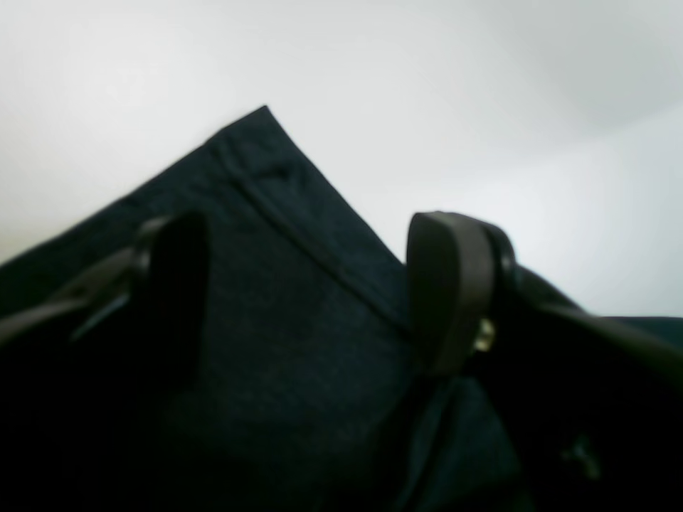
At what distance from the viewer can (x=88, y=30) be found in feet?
0.332

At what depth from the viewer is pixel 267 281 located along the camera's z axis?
0.122 metres

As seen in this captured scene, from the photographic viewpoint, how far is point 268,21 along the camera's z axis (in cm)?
12.0

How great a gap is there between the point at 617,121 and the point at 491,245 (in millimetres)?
144

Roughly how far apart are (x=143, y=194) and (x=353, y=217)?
6.6 centimetres

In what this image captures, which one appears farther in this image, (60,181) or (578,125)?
(578,125)

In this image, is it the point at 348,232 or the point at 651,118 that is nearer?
the point at 348,232

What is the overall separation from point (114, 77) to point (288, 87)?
0.051 m

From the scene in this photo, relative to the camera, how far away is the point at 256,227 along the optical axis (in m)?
0.123

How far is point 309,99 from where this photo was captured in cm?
12.6

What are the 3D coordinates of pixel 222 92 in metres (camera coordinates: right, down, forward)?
(-0.036, -0.049, 0.115)

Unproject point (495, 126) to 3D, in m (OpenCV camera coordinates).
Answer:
(0.059, -0.050, 0.154)

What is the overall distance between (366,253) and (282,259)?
29mm

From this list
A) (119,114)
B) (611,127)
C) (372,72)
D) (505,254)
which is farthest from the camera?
(611,127)

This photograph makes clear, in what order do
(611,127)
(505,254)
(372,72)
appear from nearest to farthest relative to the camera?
(505,254), (372,72), (611,127)

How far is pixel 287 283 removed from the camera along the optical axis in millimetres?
124

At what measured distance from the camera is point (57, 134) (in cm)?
9.8

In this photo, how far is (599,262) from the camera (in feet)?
0.573

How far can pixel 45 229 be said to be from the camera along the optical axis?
0.098m

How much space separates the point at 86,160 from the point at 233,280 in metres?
0.053

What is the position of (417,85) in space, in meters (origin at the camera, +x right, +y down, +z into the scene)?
(0.027, -0.061, 0.141)

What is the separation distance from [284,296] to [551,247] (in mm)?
113
